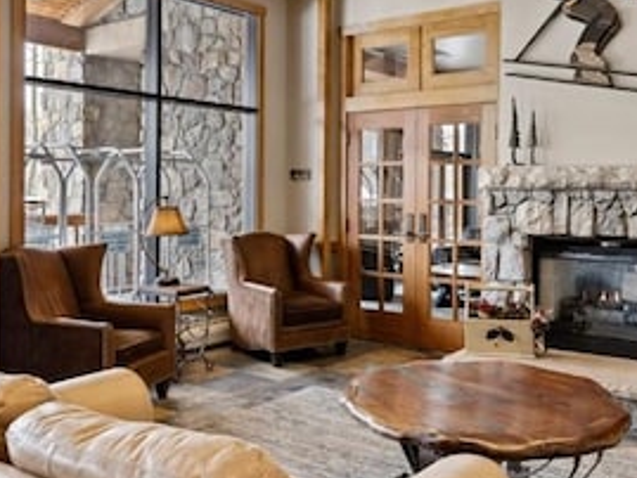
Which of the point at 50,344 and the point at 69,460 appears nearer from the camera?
the point at 69,460

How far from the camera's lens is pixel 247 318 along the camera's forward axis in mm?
5452

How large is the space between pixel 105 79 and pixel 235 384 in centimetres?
245

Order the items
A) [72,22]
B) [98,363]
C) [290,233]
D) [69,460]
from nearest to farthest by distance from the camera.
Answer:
[69,460]
[98,363]
[72,22]
[290,233]

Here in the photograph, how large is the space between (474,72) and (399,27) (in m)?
0.85

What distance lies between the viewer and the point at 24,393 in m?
1.60

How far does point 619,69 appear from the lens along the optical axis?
14.3 feet

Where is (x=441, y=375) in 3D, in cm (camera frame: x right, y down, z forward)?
(55, 60, 309)

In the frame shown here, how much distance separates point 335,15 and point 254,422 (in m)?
3.84

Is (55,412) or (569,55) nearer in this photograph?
(55,412)

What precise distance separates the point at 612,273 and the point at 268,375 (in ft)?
8.24

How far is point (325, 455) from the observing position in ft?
11.7

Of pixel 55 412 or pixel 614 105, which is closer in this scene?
pixel 55 412

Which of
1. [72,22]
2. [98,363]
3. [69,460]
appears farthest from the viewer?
[72,22]

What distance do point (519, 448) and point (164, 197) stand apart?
4.04 meters

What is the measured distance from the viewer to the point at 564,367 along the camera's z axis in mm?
4090

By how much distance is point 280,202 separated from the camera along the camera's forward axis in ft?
21.4

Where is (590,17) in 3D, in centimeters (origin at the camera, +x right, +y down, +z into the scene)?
(180, -146, 442)

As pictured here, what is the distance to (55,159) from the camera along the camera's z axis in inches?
202

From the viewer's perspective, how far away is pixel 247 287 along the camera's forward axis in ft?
17.9

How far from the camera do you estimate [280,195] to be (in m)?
6.53

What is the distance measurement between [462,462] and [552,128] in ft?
11.6

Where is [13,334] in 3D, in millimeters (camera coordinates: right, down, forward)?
(-1782, 556, 4250)
